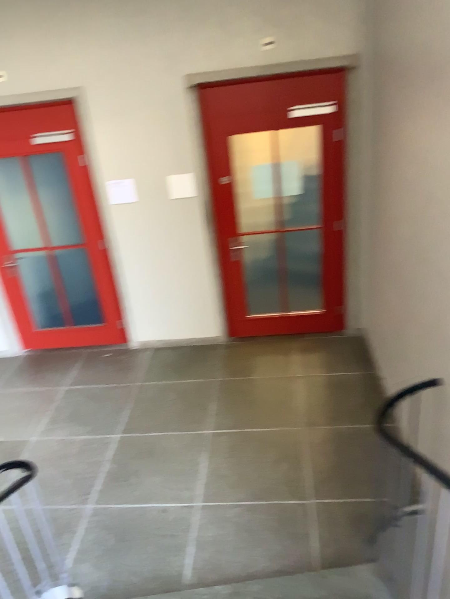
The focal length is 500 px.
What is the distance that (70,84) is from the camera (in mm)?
4051

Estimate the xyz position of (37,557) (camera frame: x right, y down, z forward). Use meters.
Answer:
(-1.07, 1.47, 2.82)

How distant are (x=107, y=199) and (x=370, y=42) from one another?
2.47 metres

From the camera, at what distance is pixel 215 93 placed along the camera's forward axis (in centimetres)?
407

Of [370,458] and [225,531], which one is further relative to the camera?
[370,458]

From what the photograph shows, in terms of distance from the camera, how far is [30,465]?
7.97ft

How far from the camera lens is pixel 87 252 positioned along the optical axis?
473 centimetres

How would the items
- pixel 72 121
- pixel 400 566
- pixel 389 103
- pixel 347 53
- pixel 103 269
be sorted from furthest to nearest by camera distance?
1. pixel 103 269
2. pixel 72 121
3. pixel 347 53
4. pixel 389 103
5. pixel 400 566

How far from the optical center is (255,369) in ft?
14.8

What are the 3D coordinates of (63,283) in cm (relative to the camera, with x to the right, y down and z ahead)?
(-160, -14, 488)

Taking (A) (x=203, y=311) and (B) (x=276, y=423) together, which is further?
(A) (x=203, y=311)

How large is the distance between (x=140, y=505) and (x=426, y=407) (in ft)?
6.22

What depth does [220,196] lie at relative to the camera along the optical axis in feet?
14.5

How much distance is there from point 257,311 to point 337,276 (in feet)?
2.78

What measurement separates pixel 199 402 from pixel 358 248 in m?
1.96

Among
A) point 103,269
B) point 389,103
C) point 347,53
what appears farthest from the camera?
point 103,269

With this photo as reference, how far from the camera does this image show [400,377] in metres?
3.38

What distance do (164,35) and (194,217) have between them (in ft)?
4.82

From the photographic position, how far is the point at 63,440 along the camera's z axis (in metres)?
3.90

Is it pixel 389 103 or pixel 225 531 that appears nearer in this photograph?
pixel 225 531

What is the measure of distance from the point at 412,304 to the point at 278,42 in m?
2.26

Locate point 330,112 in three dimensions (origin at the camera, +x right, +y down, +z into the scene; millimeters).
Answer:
(850, -1509, 4043)

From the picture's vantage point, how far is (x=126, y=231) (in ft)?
15.0
